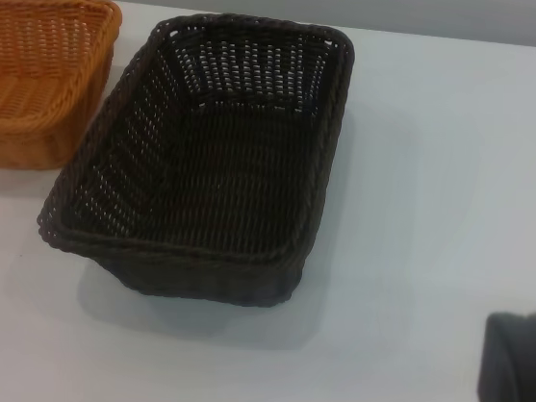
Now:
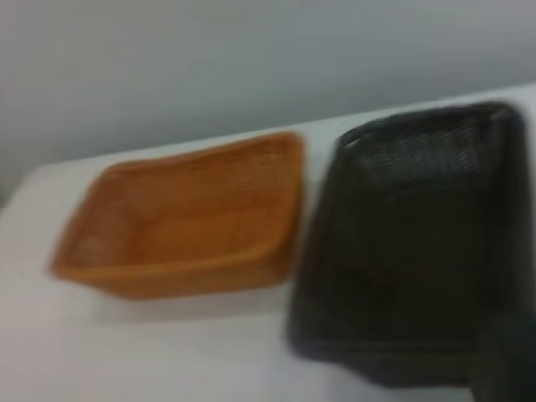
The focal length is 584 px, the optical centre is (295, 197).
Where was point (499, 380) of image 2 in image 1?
on the gripper
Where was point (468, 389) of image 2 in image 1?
[228, 306]
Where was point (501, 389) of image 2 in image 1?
on the gripper
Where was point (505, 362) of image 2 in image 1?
on the gripper
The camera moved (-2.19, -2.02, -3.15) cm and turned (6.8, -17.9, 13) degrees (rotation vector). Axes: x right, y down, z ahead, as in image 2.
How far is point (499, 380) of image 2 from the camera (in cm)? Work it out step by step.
Same point in image 1: it moves with the camera, so can't triangulate
Depth ≈ 10.9 cm
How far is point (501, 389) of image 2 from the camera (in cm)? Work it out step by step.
Same point in image 1: it moves with the camera, so can't triangulate
Depth ≈ 10.7 cm
